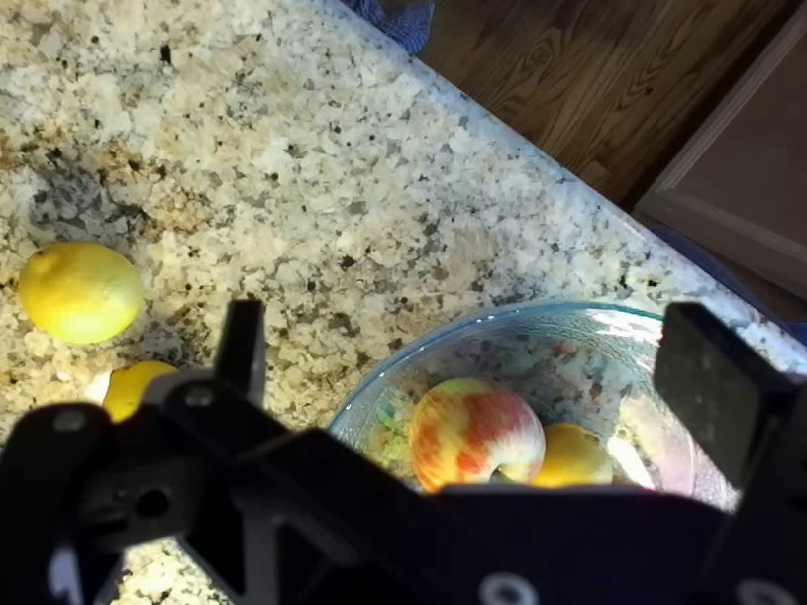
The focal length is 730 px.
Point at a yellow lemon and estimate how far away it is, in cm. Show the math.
Location: (80, 290)
Endpoints: (18, 293), (142, 293)
Span in pixels = 142 - 18 = 124 px
Actual span ≈ 6.9 cm
Distance from the camera = focal length * actual span / span in pixels = 730 * 6.9 / 124 = 40.6 cm
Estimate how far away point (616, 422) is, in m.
0.514
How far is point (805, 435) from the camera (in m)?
0.102
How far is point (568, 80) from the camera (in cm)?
153.2
